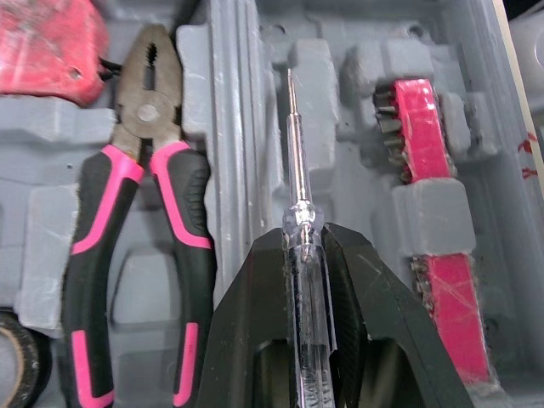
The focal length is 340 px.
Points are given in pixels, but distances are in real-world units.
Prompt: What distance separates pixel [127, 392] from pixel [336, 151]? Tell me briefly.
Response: Close to 12.1 centimetres.

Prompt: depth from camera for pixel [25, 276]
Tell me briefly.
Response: Around 11.6 centimetres.

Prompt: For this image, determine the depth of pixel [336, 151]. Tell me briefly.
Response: About 13.7 centimetres.

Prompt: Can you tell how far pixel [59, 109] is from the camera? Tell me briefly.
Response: It's 13.2 centimetres away.

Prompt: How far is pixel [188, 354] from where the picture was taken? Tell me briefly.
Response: Pixel [188, 354] sits about 10.9 centimetres away.

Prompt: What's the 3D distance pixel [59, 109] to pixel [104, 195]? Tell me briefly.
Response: The distance is about 4.4 centimetres.

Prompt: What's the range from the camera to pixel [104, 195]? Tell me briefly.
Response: It's 12.1 centimetres away.

